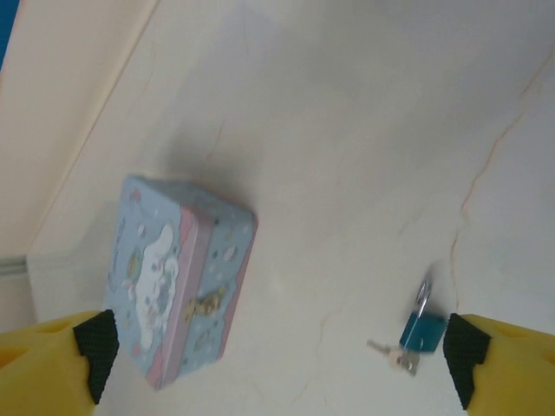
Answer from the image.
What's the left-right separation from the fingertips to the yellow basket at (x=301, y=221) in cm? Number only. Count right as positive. yellow basket not found
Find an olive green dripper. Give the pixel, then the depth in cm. no olive green dripper visible
